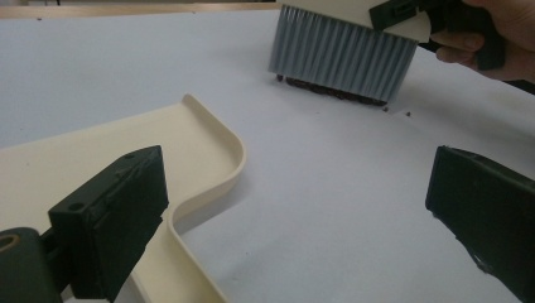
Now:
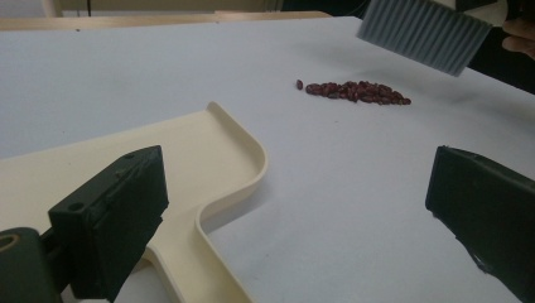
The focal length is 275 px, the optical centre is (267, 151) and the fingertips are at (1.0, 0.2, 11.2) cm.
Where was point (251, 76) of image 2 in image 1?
[228, 68]
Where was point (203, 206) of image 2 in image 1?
[178, 204]
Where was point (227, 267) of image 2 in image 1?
[203, 269]
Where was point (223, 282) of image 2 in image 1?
[198, 286]
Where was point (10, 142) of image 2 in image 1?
out of view
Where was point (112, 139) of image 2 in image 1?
[78, 136]
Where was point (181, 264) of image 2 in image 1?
[153, 268]
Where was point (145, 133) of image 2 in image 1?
[115, 128]
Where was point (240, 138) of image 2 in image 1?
[216, 131]
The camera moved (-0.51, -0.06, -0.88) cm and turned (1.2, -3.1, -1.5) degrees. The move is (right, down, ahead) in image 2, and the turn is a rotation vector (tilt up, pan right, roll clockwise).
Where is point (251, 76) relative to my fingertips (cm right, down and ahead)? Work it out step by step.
Same point in image 1: (228, 68)
Lens distortion: small
Without the rotation = (228, 68) rotated by (-1.2, 3.1, 1.5) degrees = (245, 74)
Parallax in x = 245 - 251 = -6 px, too small to triangulate
Estimated depth ~ 33.0 cm
Right of the camera = (x - centre x) * depth / focal length = (251 - 267) * 33.0 / 275 = -1.9 cm
Down from the camera = (y - centre y) * depth / focal length = (76 - 151) * 33.0 / 275 = -9.0 cm
From the fingertips = (right, down, depth) - fingertips = (-1.9, -9.0, 33.0) - (1.0, 0.2, 11.2) = (-2.9, -9.2, 21.8) cm
Would the fingertips close on that exact spot? no
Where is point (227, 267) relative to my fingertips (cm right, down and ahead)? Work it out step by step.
Same point in image 1: (203, 269)
Lens distortion: small, but there's too little parallax to triangulate reliably
Estimated depth ~ 14.3 cm
Right of the camera = (x - centre x) * depth / focal length = (227 - 267) * 14.3 / 275 = -2.1 cm
Down from the camera = (y - centre y) * depth / focal length = (267 - 151) * 14.3 / 275 = 6.0 cm
From the fingertips = (right, down, depth) - fingertips = (-2.1, 6.0, 14.3) - (1.0, 0.2, 11.2) = (-3.1, 5.8, 3.1) cm
Would the fingertips close on that exact spot? no
